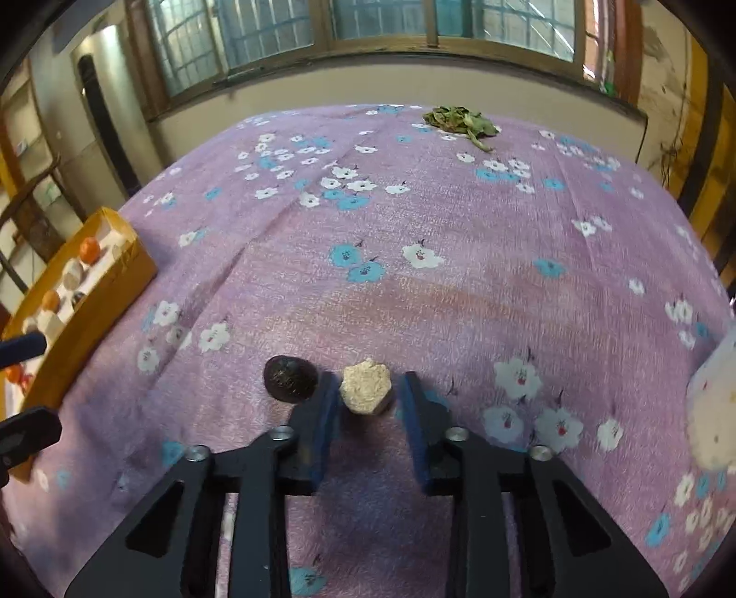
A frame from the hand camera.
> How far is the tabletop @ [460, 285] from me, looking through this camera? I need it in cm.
15.7 cm
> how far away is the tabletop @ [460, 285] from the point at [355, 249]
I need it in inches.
2.9 in
